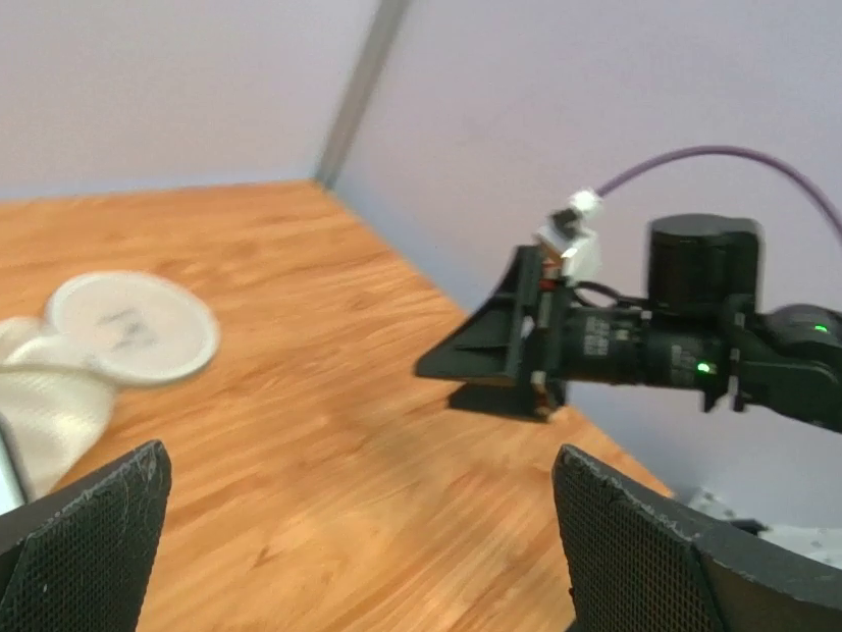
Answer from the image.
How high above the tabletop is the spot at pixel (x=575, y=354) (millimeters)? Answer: 227 mm
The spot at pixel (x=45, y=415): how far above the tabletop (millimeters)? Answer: 62 mm
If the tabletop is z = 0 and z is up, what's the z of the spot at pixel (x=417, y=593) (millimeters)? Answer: 0 mm
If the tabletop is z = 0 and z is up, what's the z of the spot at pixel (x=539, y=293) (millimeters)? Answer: 248 mm
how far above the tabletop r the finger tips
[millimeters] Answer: 338 mm
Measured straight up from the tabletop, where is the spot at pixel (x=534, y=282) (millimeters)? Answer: 256 mm
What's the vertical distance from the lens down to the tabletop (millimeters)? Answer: 441 mm
